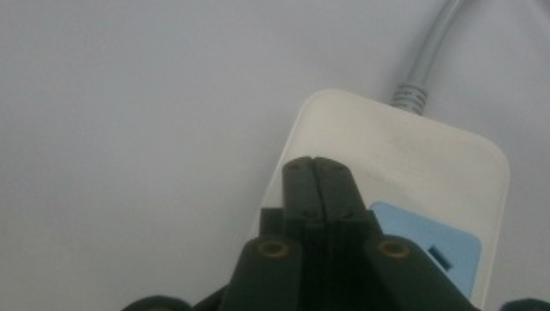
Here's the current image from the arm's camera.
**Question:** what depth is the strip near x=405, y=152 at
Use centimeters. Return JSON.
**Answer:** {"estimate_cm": 11.8}

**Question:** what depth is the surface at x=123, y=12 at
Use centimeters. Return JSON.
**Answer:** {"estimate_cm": 17.3}

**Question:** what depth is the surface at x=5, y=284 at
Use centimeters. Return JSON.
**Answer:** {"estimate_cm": 13.4}

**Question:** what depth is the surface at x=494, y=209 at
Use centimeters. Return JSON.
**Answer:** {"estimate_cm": 11.1}

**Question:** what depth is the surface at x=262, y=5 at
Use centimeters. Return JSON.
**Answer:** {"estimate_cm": 17.4}

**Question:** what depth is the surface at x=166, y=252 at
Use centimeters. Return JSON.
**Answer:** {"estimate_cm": 13.7}

